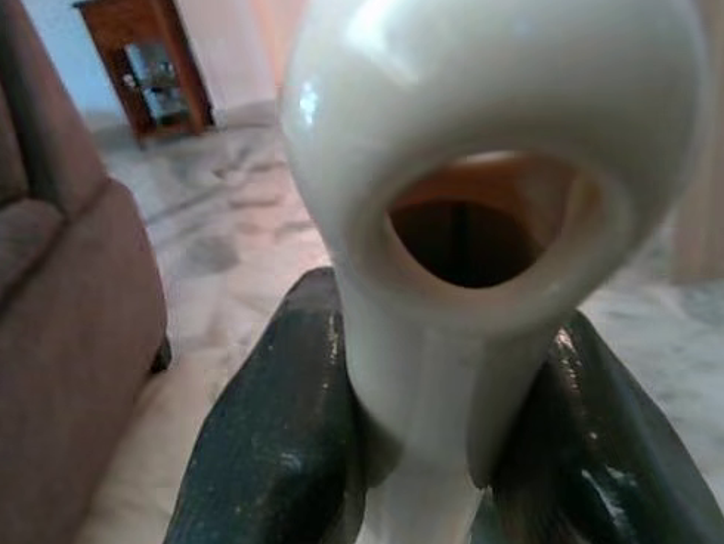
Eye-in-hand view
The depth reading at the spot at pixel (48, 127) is 1.03 m.
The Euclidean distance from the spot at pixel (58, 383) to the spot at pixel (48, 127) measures 0.43 m.
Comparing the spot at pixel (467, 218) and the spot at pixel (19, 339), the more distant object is the spot at pixel (19, 339).
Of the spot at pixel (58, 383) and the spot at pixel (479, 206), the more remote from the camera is the spot at pixel (58, 383).
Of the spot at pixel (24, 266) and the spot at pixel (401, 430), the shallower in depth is the spot at pixel (401, 430).
